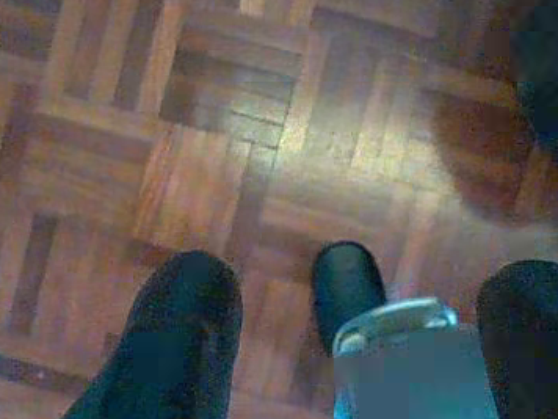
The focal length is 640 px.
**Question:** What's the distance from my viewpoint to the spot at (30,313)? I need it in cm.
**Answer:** Roughly 66.1 centimeters.

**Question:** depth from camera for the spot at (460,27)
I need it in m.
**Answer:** Looks like 0.650 meters.

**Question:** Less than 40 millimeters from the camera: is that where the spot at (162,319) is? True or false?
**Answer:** False.

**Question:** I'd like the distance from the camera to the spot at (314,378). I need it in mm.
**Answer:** 645 millimeters, roughly.

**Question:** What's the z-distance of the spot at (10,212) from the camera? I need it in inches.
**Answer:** I'd say 26.3 inches.

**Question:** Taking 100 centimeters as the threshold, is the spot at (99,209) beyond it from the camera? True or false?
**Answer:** False.

